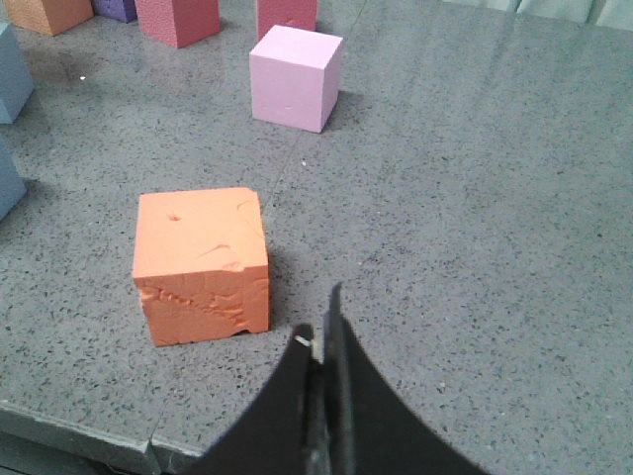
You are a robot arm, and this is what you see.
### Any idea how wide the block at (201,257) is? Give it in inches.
2.5 in.

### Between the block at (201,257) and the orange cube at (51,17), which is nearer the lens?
The block.

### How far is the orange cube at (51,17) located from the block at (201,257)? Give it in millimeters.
417 mm.

